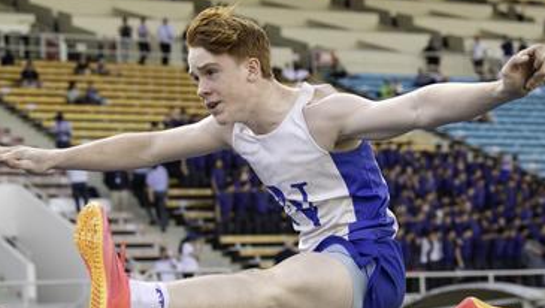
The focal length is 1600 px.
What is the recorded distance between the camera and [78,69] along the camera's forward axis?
37.2 metres

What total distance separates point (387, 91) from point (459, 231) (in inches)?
403

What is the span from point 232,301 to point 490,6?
47684mm

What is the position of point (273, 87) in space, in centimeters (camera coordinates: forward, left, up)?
(676, -1, 28)

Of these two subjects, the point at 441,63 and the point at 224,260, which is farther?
the point at 441,63

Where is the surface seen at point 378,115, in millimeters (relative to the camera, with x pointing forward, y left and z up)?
(6381, -421, 151)

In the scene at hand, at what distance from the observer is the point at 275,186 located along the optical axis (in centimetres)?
691

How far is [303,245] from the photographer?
7.02 meters

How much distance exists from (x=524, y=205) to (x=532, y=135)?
9.37 metres

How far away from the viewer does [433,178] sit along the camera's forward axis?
1219 inches

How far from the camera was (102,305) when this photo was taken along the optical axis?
19.5ft

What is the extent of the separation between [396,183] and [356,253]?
23.2 meters

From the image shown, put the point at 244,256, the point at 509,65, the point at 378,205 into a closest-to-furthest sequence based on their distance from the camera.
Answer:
the point at 509,65 → the point at 378,205 → the point at 244,256

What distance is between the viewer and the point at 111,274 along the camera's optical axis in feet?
19.6

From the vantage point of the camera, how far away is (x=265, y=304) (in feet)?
20.5

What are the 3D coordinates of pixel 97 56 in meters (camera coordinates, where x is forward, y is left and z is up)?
(38.86, 4.25, 2.38)

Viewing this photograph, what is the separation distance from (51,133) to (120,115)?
8.33 ft

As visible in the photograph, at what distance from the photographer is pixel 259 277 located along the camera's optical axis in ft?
20.8

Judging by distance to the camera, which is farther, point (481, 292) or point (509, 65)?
point (481, 292)

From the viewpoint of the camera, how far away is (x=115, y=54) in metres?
39.9

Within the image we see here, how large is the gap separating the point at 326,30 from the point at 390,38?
2.01 metres

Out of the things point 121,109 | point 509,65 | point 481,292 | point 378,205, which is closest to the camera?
point 509,65

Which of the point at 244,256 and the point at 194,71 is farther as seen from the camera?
the point at 244,256
